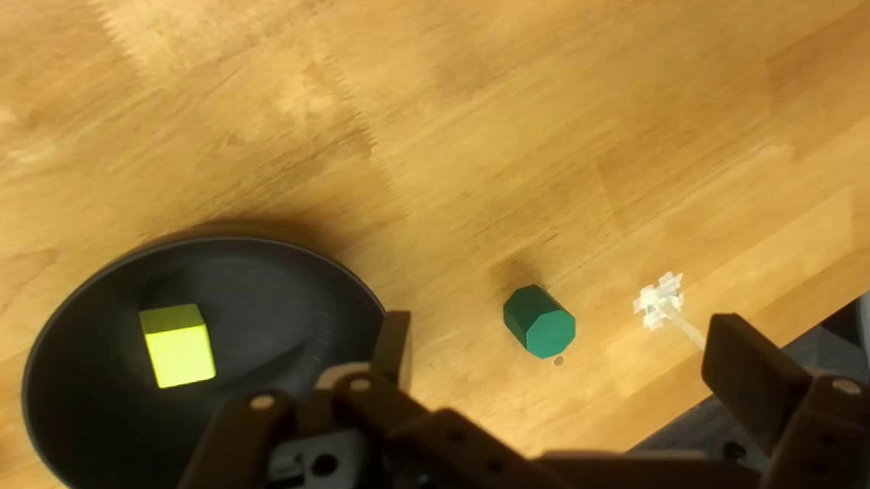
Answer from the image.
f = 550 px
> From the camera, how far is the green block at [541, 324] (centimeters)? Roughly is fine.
37 centimeters
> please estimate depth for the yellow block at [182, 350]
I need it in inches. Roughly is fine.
11 inches
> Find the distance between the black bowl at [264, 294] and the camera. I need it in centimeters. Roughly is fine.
32 centimeters
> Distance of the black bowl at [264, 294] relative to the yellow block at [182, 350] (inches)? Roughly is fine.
2 inches
